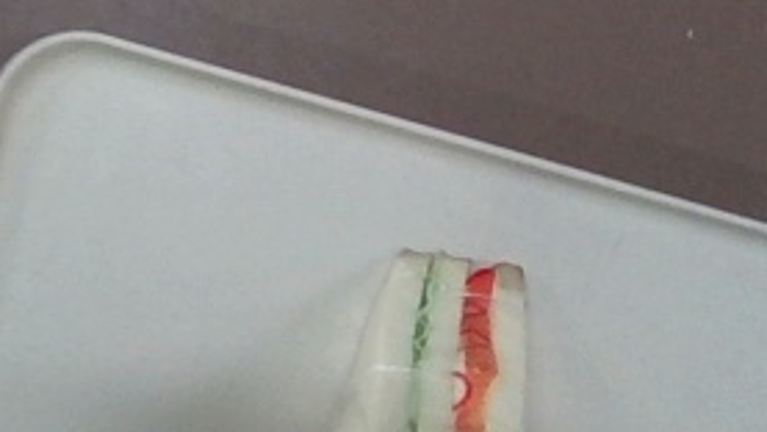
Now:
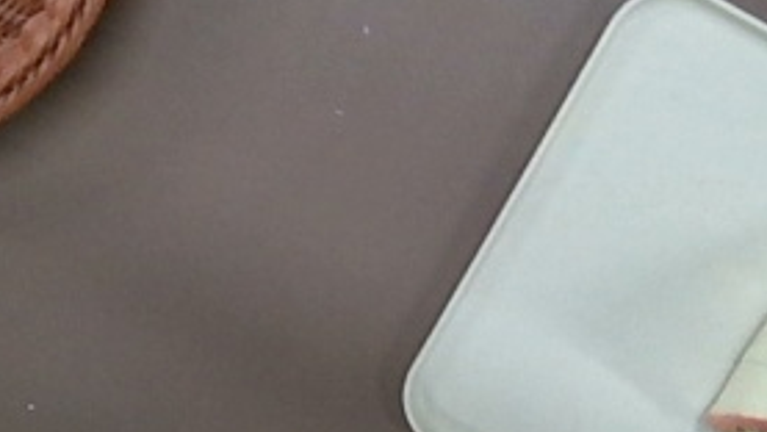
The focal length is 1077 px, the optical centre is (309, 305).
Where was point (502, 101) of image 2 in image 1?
out of view
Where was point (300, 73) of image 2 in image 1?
out of view
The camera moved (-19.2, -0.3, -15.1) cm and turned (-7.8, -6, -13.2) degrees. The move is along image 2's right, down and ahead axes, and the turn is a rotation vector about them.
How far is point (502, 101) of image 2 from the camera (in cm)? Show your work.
Match in image 1: out of view, so can't triangulate
Depth by eye ≈ 53.9 cm
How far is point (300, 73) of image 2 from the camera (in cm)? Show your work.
Match in image 1: out of view, so can't triangulate
Depth by eye ≈ 54.5 cm
